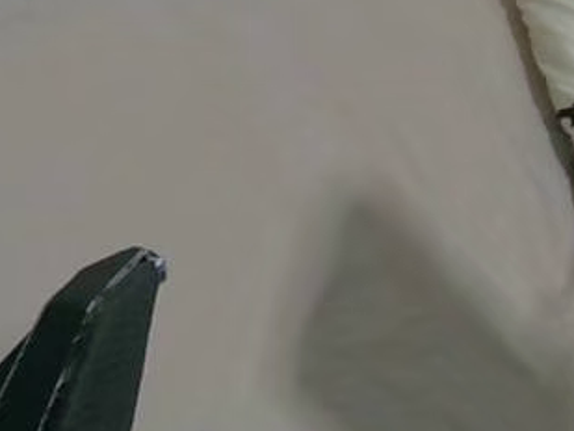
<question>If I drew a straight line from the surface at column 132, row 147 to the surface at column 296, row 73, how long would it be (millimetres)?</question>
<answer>Looks like 139 millimetres.</answer>
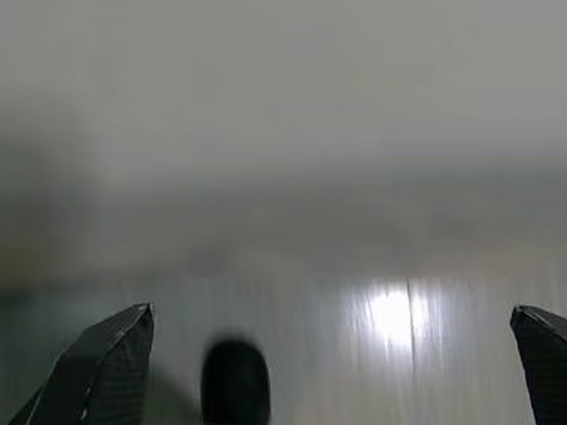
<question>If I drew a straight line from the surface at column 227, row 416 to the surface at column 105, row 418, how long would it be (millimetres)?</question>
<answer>Looks like 524 millimetres.</answer>
